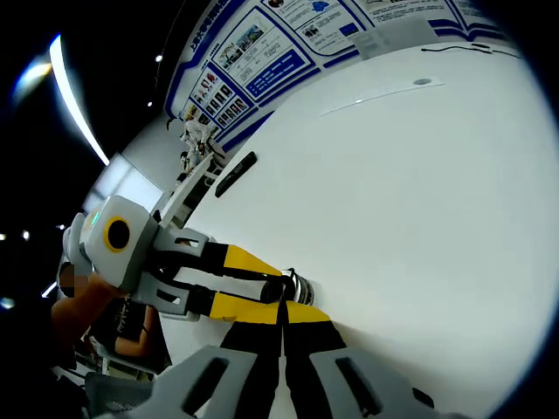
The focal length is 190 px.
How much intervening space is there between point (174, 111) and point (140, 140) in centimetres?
105.8

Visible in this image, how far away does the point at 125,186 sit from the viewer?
2.926 metres

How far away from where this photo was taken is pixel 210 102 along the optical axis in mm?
2619

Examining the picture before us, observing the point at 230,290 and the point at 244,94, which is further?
the point at 244,94

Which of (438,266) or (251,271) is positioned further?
(251,271)

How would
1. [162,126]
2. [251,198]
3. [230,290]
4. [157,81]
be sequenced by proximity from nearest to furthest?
[230,290] → [251,198] → [157,81] → [162,126]

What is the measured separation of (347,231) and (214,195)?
1.553ft

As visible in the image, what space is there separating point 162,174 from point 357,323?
4.440 m

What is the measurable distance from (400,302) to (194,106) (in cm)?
392.5

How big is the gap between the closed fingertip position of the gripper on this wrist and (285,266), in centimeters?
5.3

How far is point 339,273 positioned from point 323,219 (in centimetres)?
6.3

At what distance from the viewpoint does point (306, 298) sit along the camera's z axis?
12.8 centimetres

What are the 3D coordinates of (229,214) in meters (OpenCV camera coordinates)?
(-0.107, -0.004, 0.358)

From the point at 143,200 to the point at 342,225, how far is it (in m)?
4.349

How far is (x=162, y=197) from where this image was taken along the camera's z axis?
3441 mm

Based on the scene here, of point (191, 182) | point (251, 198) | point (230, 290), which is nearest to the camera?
point (230, 290)

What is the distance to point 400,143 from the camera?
0.549 ft

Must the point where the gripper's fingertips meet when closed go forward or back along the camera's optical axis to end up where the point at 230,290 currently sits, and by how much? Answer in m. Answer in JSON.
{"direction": "forward", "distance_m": 0.083}

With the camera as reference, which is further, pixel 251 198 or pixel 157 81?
pixel 157 81

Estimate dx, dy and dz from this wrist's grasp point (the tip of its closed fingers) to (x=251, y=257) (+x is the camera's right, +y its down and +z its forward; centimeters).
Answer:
(-2.9, -3.0, 1.5)

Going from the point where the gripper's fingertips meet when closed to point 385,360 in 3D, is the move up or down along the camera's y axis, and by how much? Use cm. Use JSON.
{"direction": "down", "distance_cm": 2.3}

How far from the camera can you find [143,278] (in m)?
0.126

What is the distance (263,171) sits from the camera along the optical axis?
0.378 m

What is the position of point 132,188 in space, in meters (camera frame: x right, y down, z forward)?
(-3.300, -0.596, 3.030)

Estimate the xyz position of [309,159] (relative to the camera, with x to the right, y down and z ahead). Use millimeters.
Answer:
(42, -89, 279)

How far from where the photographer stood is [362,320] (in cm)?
9.9

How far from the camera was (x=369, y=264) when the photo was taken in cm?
12.2
